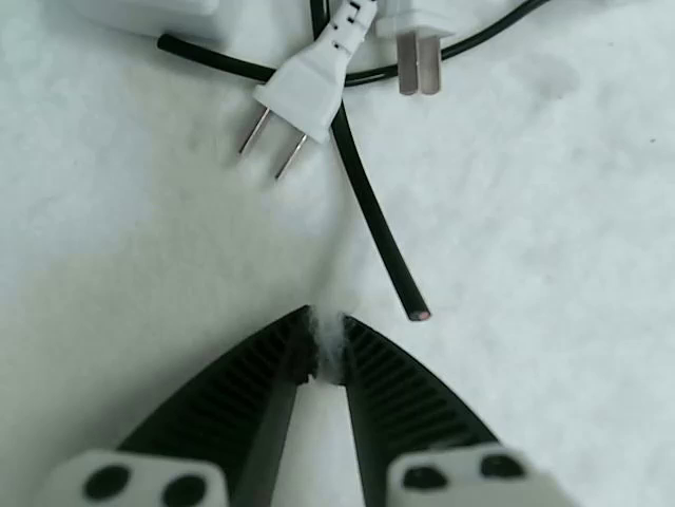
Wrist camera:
what depth is the spot at <147, 216> at
[centimeters] 13.6 cm
Please estimate how far the spot at <207, 425> lies from the spot at <147, 216>. [centimeters] 7.0 cm
Does the spot at <207, 425> or the spot at <257, 243> sit farther from the camera? the spot at <257, 243>
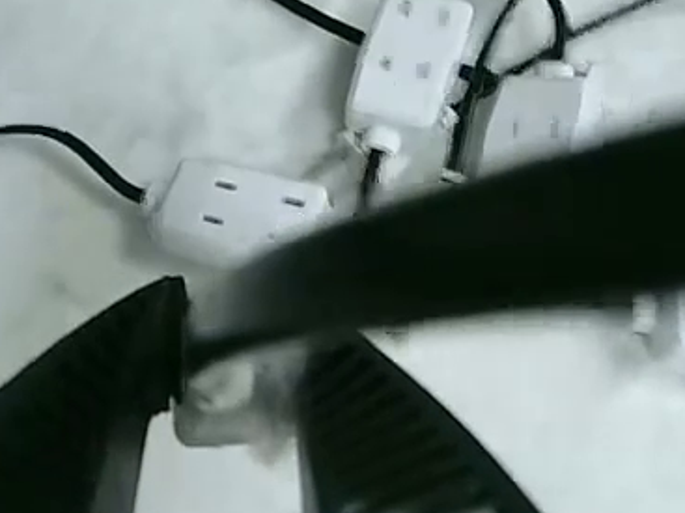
what depth is the spot at <603, 109> at
[centimeters] 26.8 cm
Please estimate how far the spot at <447, 303> lies from the spot at <637, 482>. [centimeters] 19.8 cm
Does the spot at <447, 303> or the spot at <83, 226> sit farther from the camera? the spot at <83, 226>
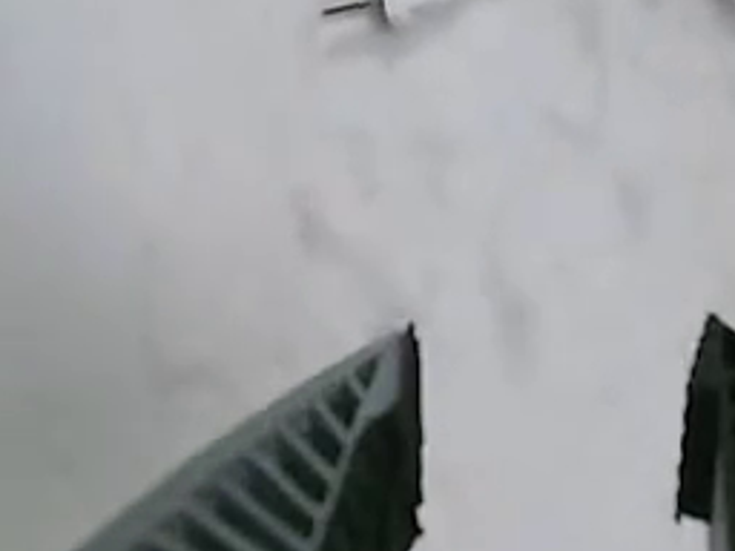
what depth is the spot at <624, 423> at
[centimeters] 27.2 cm
Please estimate how far the spot at <343, 248> lies from the spot at <443, 222>. [centimeters] 2.5 cm
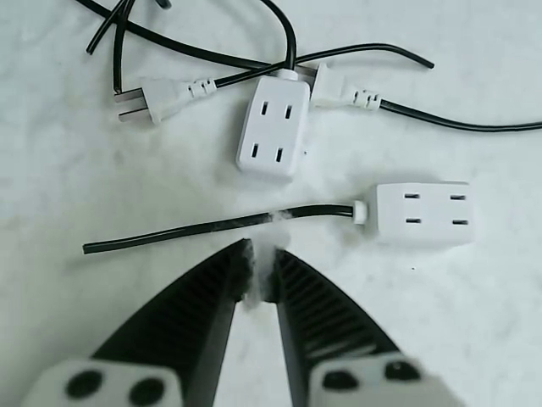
what depth is the spot at <226, 186> at
[centimeters] 19.8 cm
Please estimate how far the spot at <445, 197> lies from the spot at <509, 285>. [centimeters] 5.8 cm
